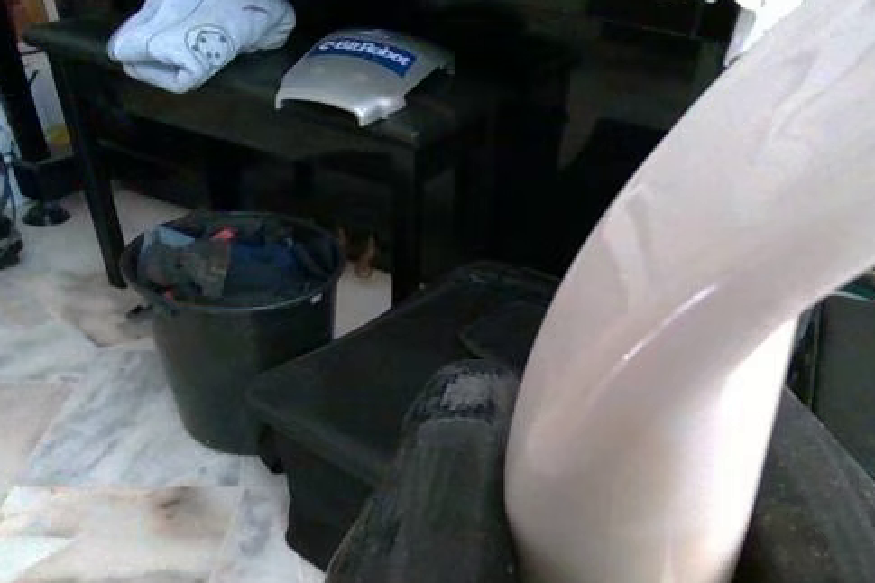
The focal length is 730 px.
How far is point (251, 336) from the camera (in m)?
0.895
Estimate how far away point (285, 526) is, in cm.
94.4
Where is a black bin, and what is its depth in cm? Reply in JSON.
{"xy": [213, 347], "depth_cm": 90.3}
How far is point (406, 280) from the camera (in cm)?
103.8
